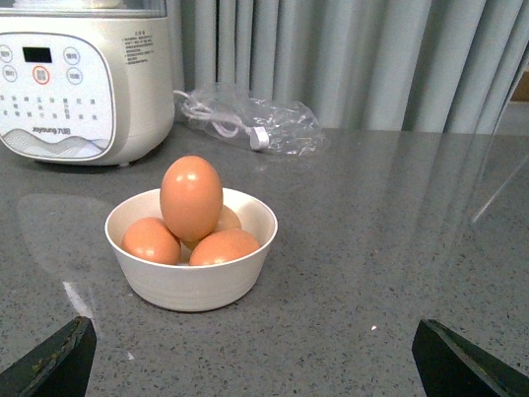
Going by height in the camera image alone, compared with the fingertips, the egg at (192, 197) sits higher.
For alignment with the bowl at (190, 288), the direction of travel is left.
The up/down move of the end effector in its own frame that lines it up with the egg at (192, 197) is 33 millimetres down.
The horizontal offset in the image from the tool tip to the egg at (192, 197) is 23 millimetres left.
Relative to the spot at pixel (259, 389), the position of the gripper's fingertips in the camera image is higher.
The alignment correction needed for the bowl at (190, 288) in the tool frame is 23 millimetres left and 75 millimetres down.
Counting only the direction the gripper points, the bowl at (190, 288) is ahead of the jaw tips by 117 millimetres.
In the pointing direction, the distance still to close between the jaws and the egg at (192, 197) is 158 millimetres.
